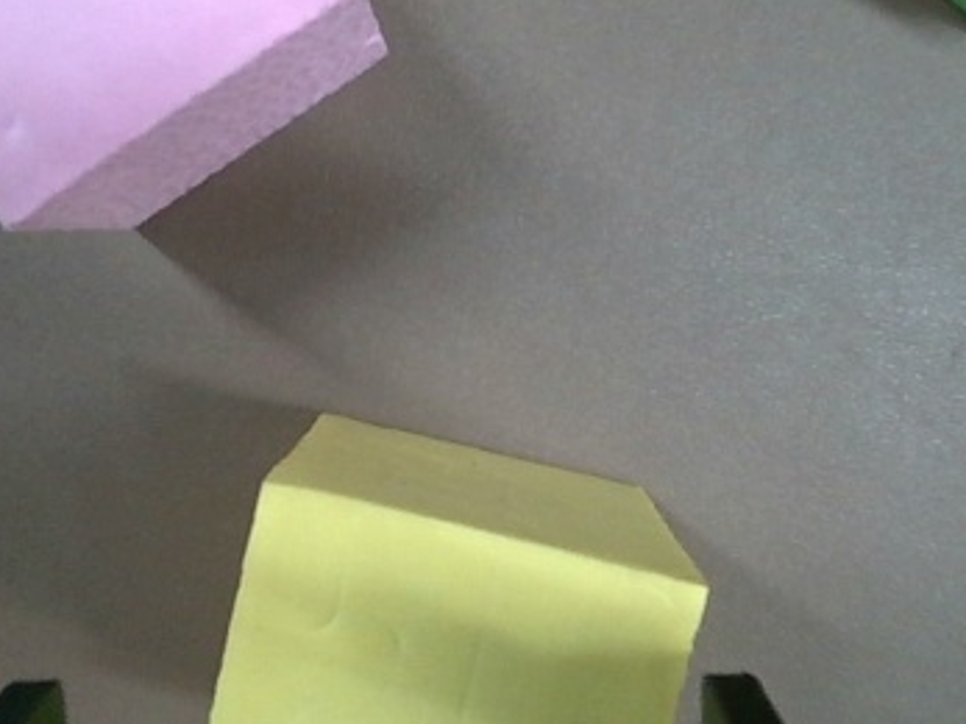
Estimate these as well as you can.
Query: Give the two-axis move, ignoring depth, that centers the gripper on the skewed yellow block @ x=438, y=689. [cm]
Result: 0.8 cm to the right, then 0.8 cm up
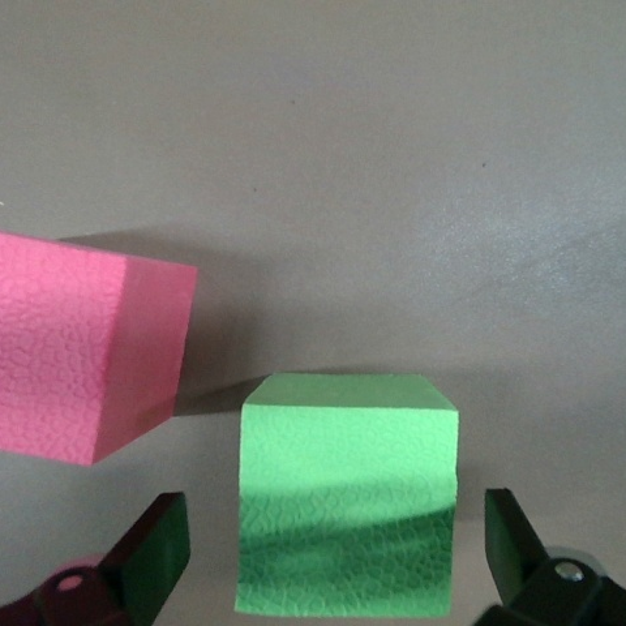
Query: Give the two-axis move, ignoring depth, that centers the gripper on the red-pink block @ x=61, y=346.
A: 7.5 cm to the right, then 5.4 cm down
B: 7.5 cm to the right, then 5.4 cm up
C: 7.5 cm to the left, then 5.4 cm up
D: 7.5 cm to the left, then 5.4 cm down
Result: C: 7.5 cm to the left, then 5.4 cm up
